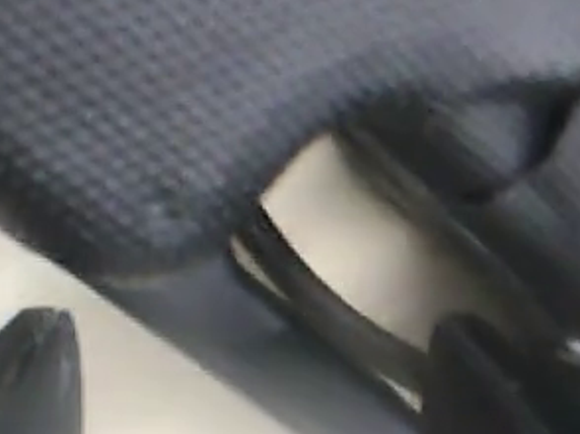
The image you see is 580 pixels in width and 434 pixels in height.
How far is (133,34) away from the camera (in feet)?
0.272

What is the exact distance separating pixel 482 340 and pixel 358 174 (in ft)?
0.234

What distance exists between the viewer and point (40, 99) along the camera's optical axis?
0.081 m

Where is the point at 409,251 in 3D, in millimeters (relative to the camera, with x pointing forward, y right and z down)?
(184, 23, 6)

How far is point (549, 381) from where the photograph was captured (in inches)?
3.83

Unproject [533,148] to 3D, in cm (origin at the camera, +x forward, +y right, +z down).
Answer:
(11.8, 2.9, -0.8)

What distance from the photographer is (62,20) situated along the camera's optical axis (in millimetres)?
80

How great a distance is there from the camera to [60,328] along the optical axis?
109mm

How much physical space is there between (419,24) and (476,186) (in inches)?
1.20

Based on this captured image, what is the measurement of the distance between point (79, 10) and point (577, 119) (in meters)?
0.063

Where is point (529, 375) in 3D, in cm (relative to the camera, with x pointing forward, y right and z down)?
(10.1, 2.4, 1.6)

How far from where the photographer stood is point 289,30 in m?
0.089

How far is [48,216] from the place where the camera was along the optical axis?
0.085 m

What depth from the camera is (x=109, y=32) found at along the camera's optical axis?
8.2 centimetres

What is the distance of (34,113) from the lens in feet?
0.266

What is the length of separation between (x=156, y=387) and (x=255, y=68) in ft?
0.309
